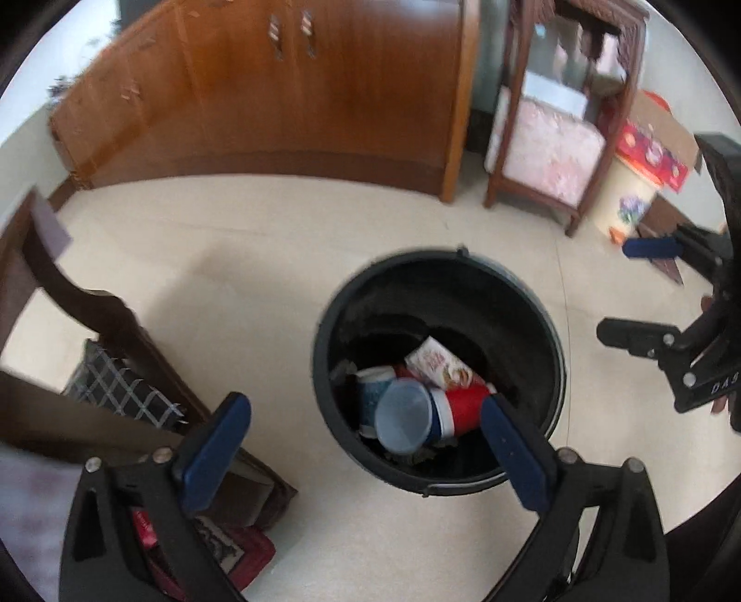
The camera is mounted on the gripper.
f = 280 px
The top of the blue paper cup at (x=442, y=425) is 15.3 centimeters above the floor.
